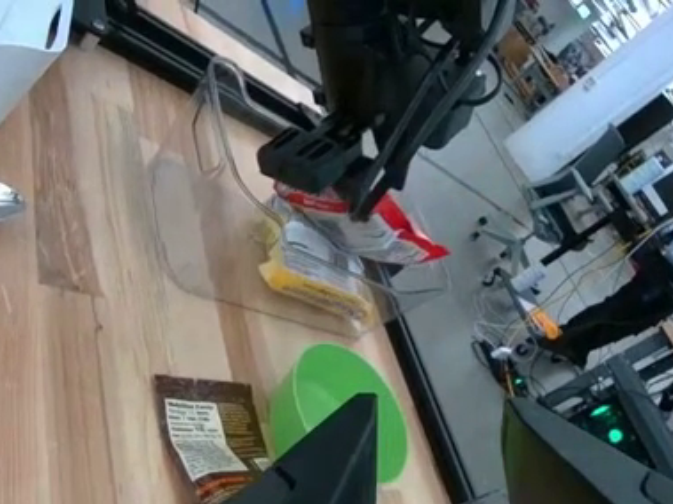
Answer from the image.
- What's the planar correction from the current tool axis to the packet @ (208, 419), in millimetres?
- Left by 132 millimetres, down by 141 millimetres
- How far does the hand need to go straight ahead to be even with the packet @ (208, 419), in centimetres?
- 24.3 centimetres
